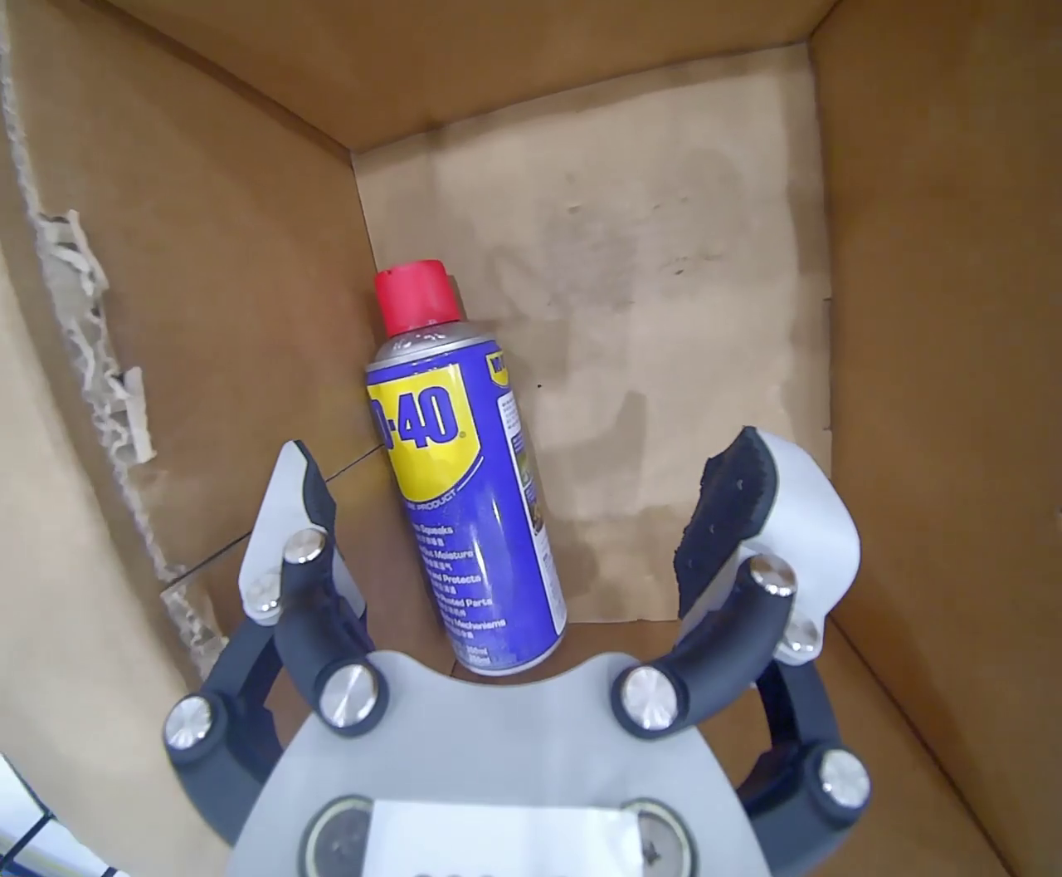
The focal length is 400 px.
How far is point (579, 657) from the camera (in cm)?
22.3
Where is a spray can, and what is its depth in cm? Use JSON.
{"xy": [444, 406], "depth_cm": 15.5}
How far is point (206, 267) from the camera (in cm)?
11.1
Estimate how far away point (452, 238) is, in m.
0.197
